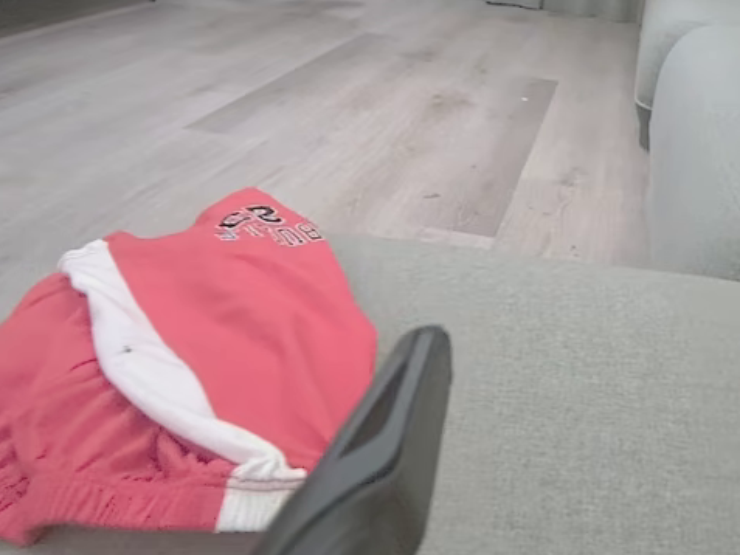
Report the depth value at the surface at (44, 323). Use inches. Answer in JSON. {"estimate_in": 15.9}
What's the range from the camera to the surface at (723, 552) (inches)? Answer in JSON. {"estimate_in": 9.6}
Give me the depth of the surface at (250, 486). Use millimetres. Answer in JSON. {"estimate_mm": 251}
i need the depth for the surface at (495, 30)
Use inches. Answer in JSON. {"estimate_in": 119.2}
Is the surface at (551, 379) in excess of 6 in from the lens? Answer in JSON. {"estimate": true}
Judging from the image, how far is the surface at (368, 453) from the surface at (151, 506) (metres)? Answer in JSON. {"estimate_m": 0.195}
